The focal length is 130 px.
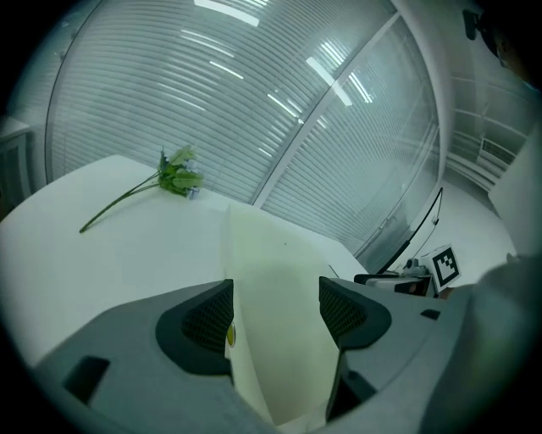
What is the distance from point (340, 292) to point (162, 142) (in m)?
0.518

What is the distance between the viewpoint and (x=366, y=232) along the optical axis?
924 mm

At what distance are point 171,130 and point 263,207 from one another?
0.428 m

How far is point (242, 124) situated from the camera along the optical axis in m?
0.341

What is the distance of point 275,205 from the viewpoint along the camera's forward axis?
0.547 metres

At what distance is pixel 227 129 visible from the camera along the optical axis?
336 millimetres

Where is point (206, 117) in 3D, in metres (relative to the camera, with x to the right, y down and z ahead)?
(-0.196, -0.293, 0.296)

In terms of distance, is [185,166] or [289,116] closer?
[185,166]

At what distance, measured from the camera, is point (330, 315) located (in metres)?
0.069

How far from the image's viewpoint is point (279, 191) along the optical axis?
518mm

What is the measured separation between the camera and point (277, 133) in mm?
386

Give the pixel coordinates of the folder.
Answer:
(272, 279)

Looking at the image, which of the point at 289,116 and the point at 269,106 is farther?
the point at 289,116

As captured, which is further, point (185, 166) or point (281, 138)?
point (281, 138)

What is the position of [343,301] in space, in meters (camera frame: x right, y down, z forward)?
(0.040, 0.048, 0.060)

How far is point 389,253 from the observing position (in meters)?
1.302

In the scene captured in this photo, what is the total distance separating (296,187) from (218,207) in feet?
1.087

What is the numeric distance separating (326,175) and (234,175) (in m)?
0.392
